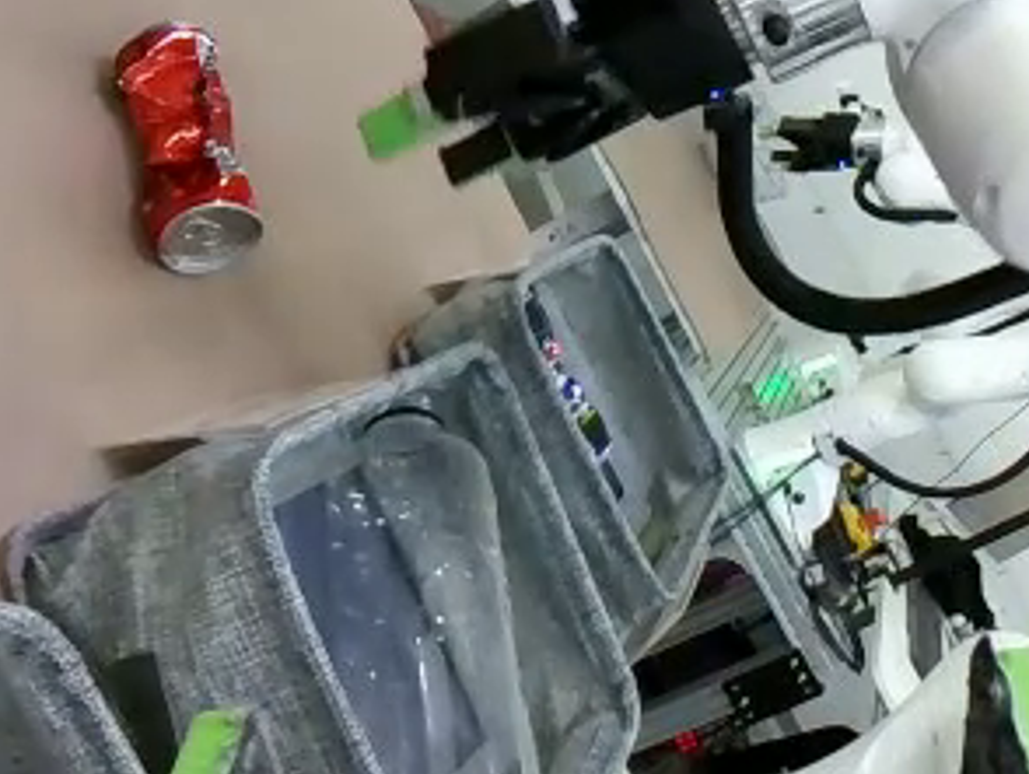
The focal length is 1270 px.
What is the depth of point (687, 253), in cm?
205.8
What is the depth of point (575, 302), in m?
1.006
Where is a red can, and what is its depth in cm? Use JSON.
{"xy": [201, 204], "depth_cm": 56.7}
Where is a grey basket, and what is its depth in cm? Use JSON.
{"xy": [169, 572], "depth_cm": 39.4}
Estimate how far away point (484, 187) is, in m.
1.042
